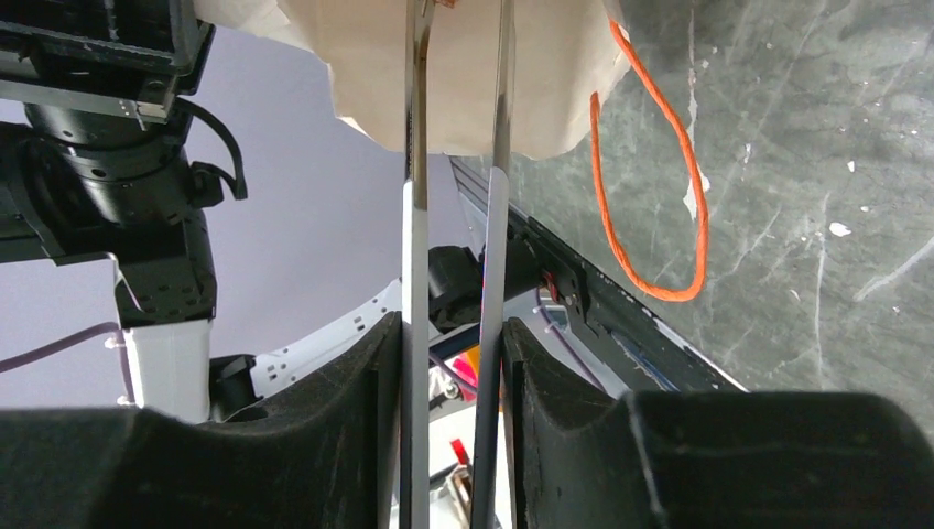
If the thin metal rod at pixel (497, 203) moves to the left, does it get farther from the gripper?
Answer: no
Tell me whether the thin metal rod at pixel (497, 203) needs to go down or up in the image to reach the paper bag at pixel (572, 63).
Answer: up
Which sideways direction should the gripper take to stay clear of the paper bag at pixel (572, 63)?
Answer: left
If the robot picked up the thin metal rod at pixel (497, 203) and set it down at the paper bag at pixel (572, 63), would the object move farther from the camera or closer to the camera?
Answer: farther
